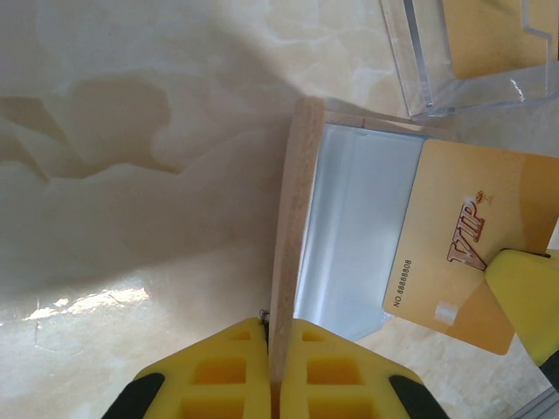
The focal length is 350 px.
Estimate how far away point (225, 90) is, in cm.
10.6
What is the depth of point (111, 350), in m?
0.112
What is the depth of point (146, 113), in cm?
9.6
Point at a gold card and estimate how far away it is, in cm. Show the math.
Location: (482, 201)
Opposite edges: (451, 335), (498, 149)
Size in the image = √((498 - 451)² + (335 - 149)²) = 192 px
Actual size ≈ 8.4 cm
Distance from the camera = focal length × actual size / size in the image = 350 × 8.4 / 192 = 15.3 cm
